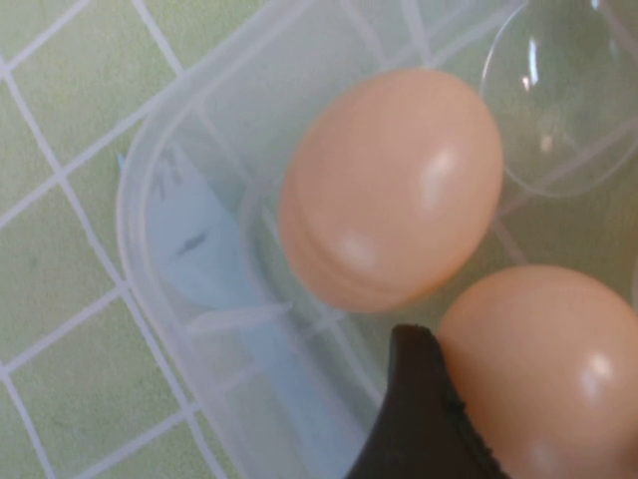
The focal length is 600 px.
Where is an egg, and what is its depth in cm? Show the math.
Location: (391, 190)
Endpoints: (300, 280), (481, 100)
Apparent span = √((481 - 300)² + (280 - 100)²) = 255 px
Physical span ≈ 5.4 cm
Depth = focal length · physical span / apparent span = 600 · 5.4 / 255 = 12.7 cm
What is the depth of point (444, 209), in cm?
11.8
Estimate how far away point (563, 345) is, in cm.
10.4
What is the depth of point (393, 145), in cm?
11.9
